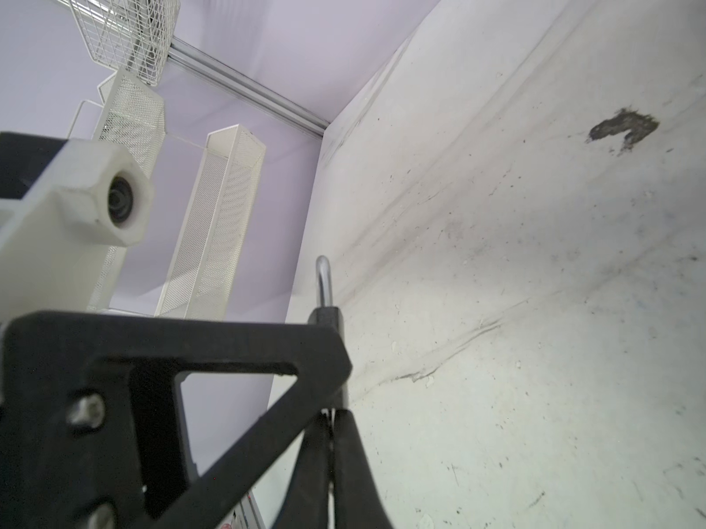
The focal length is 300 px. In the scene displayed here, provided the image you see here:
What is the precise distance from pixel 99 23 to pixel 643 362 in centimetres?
81.6

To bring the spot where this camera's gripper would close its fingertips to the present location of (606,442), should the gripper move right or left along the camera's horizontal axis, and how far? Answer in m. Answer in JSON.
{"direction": "right", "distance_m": 0.133}

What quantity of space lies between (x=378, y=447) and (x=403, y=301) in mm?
132

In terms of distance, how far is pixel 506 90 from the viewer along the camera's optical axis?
26.5 centimetres

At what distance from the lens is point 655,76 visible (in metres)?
0.179

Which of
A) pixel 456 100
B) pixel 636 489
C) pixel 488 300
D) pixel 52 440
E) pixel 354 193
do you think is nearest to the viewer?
pixel 52 440

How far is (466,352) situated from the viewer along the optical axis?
0.237 m

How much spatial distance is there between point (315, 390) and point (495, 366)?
0.573ft

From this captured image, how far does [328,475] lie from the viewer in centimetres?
7.5

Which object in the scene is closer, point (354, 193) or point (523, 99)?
point (523, 99)

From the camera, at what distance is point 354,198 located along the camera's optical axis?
0.464m

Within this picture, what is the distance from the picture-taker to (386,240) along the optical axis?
1.192 feet

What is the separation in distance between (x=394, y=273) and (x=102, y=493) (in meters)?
0.294

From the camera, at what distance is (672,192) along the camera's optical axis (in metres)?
0.162

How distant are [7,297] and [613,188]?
278 millimetres

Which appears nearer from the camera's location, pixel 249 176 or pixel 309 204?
pixel 249 176

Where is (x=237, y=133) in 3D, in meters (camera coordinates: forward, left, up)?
(0.459, 0.187, 0.197)

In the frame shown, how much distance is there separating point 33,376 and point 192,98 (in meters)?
0.676

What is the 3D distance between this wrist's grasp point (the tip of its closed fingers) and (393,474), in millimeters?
215

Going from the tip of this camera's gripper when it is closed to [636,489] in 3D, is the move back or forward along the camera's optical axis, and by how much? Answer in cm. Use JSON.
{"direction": "forward", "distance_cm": 5.3}

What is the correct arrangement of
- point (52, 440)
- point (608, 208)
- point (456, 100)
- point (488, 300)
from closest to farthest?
point (52, 440), point (608, 208), point (488, 300), point (456, 100)

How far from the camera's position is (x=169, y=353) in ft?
0.238

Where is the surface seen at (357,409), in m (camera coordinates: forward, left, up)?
(0.331, -0.003, -0.148)

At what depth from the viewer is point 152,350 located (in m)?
0.072

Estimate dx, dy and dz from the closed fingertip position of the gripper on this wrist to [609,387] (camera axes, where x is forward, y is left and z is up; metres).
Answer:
(0.069, -0.138, -0.010)

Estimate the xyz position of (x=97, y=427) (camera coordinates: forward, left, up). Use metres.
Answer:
(0.063, 0.057, -0.034)

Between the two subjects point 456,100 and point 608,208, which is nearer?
point 608,208
